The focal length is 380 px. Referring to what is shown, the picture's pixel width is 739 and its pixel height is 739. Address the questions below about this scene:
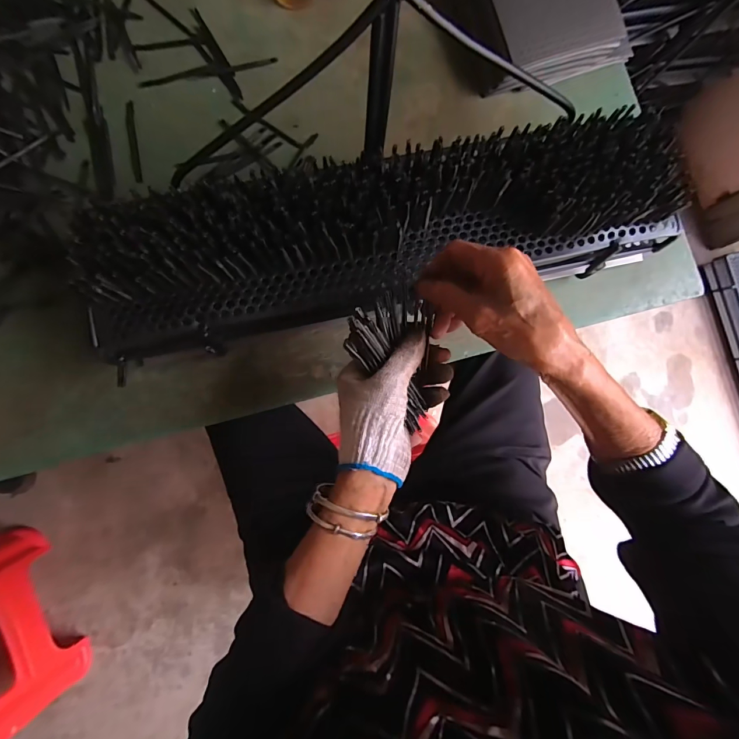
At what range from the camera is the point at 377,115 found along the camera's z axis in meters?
0.342

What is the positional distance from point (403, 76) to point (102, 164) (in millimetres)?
396

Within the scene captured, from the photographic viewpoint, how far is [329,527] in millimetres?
293

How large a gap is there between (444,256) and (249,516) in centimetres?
42.3

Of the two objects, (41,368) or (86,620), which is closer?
(41,368)

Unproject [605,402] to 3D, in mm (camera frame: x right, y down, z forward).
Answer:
(177, 24, 281)

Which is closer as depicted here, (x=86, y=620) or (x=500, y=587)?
(x=500, y=587)

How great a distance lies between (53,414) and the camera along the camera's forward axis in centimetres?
42.9

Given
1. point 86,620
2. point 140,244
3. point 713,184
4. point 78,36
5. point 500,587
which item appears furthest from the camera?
point 713,184

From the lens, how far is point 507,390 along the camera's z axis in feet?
1.696

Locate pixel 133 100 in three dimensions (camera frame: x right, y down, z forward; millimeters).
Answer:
(-291, -332, 473)

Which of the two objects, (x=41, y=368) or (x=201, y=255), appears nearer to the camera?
(x=201, y=255)

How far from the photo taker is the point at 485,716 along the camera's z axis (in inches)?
8.44

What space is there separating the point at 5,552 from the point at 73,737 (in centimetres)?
46.8

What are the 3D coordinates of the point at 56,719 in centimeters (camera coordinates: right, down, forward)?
(-73.1, 82.0, 93.2)

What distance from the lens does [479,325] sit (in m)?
0.285

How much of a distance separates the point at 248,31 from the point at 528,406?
61.9cm

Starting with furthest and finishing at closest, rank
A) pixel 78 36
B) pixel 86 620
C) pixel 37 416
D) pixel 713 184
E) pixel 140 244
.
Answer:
pixel 713 184 > pixel 86 620 > pixel 78 36 > pixel 37 416 > pixel 140 244

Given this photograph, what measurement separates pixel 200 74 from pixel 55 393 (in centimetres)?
42.6

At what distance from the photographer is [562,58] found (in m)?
0.470

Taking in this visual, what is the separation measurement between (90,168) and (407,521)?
553 millimetres

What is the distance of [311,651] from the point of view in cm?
28.8

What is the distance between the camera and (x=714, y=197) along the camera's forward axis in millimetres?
1110
